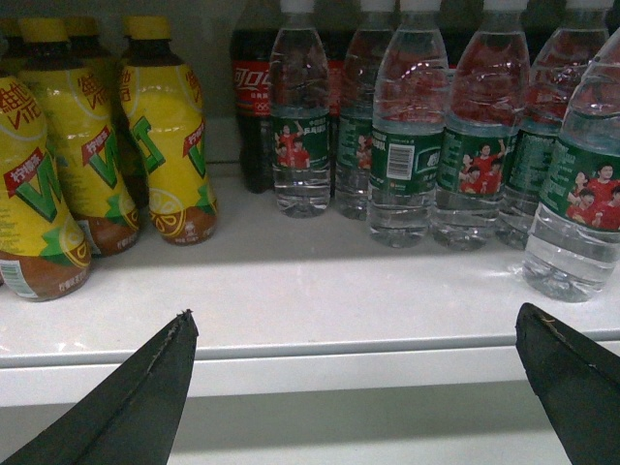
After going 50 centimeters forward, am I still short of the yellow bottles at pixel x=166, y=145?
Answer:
no
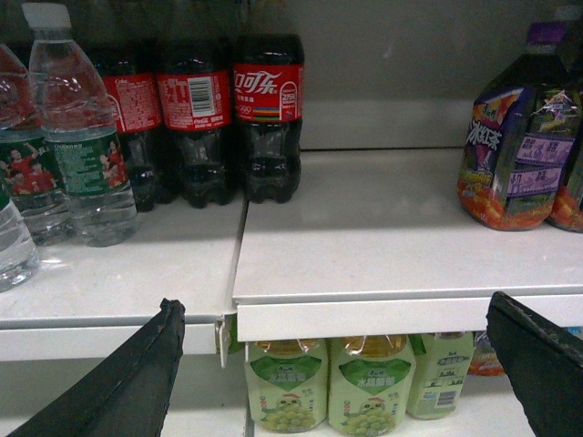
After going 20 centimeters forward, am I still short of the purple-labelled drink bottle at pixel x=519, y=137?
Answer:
yes
